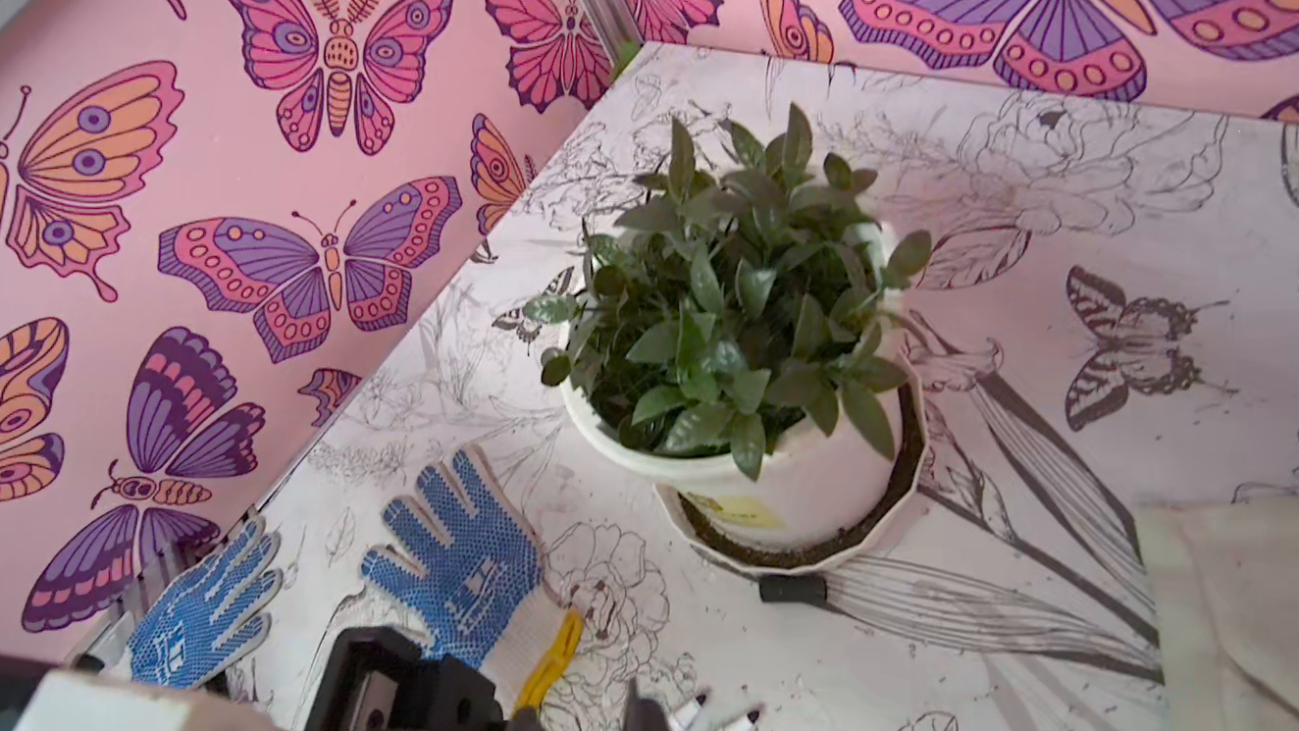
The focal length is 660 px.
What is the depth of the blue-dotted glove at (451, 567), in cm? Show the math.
Actual span ≈ 10.4 cm
Opposite edges: (407, 603), (516, 514)
Span in the image = √((516 − 407)² + (603 − 514)²) = 141 px
Depth = focal length × actual span ÷ span in the image = 660 × 10.4 ÷ 141 = 48.7 cm
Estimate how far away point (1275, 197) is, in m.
0.347
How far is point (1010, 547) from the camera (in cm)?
32.9
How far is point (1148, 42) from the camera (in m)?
0.396
